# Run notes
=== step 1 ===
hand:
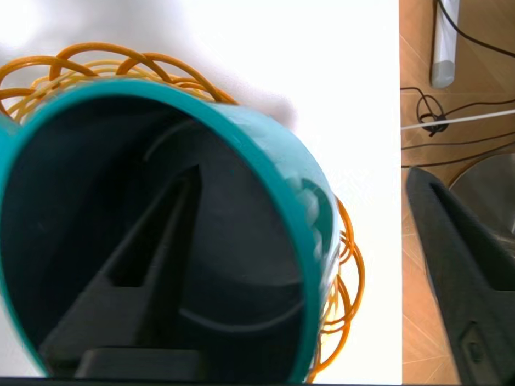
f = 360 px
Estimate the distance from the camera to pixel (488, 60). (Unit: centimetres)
100.2 centimeters.
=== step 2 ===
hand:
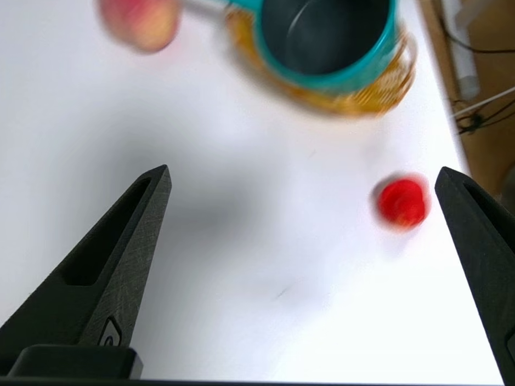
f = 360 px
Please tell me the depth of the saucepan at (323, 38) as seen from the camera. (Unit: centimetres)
32.7 centimeters.
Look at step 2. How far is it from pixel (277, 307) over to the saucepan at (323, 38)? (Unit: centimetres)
25.2 centimeters.
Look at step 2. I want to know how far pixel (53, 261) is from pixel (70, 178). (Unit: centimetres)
7.8 centimeters.
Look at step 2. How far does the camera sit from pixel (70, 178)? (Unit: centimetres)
33.9 centimeters.
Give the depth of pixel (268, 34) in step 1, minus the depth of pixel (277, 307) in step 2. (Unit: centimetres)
-13.2 centimeters.
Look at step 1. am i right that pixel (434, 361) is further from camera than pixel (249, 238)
Yes.
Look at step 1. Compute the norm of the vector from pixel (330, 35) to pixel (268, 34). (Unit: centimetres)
3.5 centimeters.
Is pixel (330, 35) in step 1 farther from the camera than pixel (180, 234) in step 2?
No.
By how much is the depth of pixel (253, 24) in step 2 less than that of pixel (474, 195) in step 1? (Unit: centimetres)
71.6 centimeters.
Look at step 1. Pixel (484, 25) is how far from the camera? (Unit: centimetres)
98.5 centimeters.
